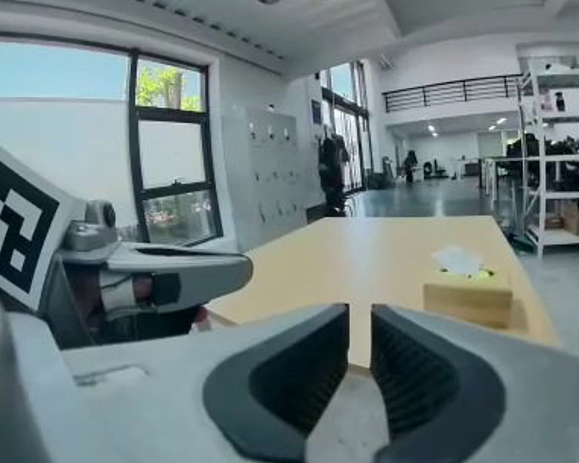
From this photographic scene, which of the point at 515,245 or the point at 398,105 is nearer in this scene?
the point at 515,245

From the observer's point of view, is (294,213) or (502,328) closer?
(502,328)

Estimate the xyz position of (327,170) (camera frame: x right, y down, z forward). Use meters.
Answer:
(0.547, -0.907, 3.360)

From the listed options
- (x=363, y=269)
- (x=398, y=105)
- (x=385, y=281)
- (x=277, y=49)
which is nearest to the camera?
(x=385, y=281)

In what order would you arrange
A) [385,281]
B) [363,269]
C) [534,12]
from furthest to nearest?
[534,12], [363,269], [385,281]

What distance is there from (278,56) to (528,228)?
3990 millimetres

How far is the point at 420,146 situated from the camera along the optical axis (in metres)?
4.641

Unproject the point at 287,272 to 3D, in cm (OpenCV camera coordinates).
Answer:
(-0.7, 13.3, 77.2)

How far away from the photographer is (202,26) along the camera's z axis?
1963 mm

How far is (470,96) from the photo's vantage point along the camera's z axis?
320.4cm

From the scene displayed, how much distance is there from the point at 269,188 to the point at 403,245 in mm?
1982

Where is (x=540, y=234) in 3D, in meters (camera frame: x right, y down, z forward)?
(2.251, 0.143, 1.338)

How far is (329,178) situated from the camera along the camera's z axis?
134.54 inches

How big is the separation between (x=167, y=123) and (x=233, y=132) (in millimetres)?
731

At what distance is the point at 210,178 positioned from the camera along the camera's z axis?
277.7 cm

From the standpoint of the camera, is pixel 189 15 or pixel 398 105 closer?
pixel 189 15

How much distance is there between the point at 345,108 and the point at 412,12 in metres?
2.698

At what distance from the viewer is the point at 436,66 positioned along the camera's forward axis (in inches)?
133.21

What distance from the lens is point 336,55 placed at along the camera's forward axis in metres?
2.454

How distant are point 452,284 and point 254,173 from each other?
2.283 m

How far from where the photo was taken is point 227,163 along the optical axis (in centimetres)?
258.8

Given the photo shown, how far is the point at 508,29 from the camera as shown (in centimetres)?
115.6

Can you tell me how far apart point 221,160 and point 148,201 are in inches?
35.25
